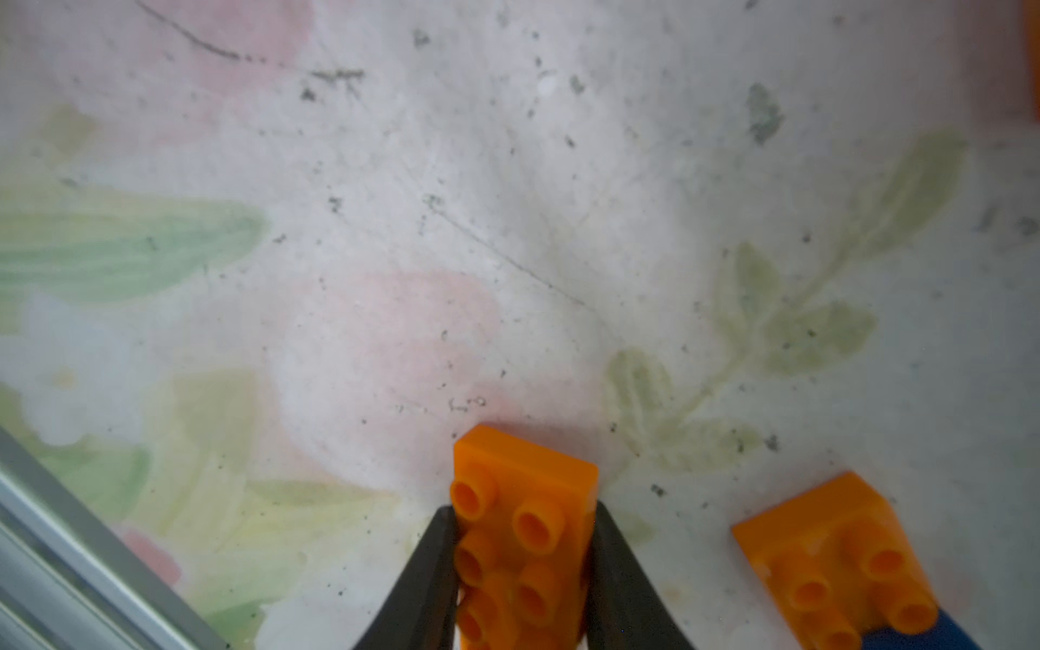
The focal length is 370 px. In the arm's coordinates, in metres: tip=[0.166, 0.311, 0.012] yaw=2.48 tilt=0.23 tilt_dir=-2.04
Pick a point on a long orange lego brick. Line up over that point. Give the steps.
Long orange lego brick: pixel (526, 494)
Spot straight below the gripper: (517, 525)
Gap right in the picture: about 0.002 m
Gap up in the picture: about 0.020 m
Picture right, in the arm's axes = (cos(yaw), sin(yaw)) = (cos(2.48), sin(2.48)) = (-0.789, 0.614)
Picture up, in the arm's axes = (-sin(yaw), cos(yaw)) = (-0.614, -0.789)
Move = gap right * picture right + gap up * picture up = 0.002 * (-0.789, 0.614) + 0.020 * (-0.614, -0.789) = (-0.014, -0.015) m
New position = tip + move = (0.166, 0.311) + (-0.014, -0.015) = (0.152, 0.296) m
Distance to move = sqrt((-0.014)^2 + (-0.015)^2) = 0.021 m
Lined up before moving (within 0.02 m)? 0.021 >= 0.02, so no
